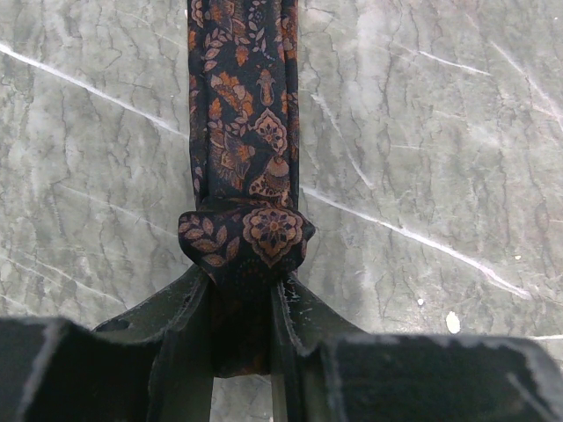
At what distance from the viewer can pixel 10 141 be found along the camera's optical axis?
156 mm

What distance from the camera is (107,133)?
15.8 centimetres

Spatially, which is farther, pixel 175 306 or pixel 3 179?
pixel 3 179

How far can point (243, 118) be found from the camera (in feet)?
0.486

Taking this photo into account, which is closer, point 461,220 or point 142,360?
point 142,360

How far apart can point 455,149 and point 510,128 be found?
0.084 ft

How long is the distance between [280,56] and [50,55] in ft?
0.333

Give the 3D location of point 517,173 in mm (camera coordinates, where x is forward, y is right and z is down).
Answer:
(163, 98, -16)

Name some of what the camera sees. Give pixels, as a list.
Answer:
- tie (242, 105)

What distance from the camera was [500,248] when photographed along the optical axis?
159 millimetres

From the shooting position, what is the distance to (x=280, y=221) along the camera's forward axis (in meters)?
0.108

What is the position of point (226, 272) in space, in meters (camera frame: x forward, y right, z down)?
(0.110, -0.016, 0.018)

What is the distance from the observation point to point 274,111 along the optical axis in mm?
149

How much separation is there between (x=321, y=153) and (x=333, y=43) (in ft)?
0.161

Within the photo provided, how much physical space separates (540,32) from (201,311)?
7.27 inches

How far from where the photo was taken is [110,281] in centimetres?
15.2

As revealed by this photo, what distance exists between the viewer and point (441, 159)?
162mm
